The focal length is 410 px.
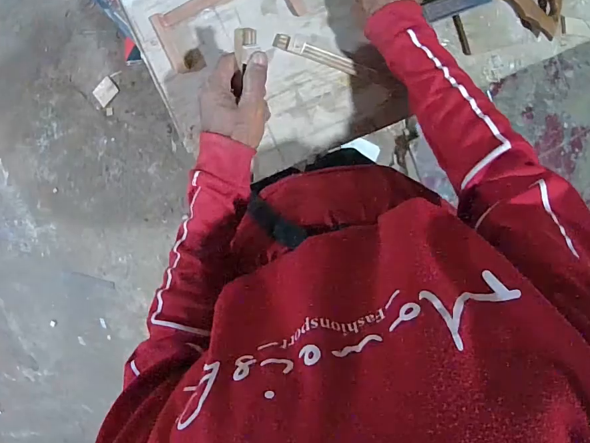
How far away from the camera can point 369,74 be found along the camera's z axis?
52.4 cm

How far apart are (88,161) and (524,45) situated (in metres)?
1.356

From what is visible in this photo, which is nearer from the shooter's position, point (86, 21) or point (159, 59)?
point (159, 59)

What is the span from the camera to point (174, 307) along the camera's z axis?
0.388m

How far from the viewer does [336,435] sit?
180 millimetres

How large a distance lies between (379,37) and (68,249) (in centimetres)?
139.8

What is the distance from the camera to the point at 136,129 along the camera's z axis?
4.224 ft

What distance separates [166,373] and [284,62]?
410 millimetres

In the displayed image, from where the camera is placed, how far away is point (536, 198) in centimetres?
30.9

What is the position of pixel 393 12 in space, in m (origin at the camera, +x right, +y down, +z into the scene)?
(0.117, -0.225, 0.404)

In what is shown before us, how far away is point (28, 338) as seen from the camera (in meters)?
1.567

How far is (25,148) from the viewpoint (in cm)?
129.8

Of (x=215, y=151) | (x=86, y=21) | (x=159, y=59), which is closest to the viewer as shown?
(x=215, y=151)

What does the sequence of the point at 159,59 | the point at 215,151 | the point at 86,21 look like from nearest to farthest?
the point at 215,151 < the point at 159,59 < the point at 86,21

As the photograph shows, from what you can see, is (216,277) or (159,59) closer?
(216,277)

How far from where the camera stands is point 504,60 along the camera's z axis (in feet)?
1.676

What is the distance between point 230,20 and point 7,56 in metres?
1.292

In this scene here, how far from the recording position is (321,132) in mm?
554

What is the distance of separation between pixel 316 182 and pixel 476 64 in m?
0.290

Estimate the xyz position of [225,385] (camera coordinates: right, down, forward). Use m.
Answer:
(-0.040, 0.103, 0.239)

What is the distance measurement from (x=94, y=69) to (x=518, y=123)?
141.5cm

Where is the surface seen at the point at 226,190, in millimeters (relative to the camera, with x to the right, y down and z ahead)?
(-67, -30, 396)
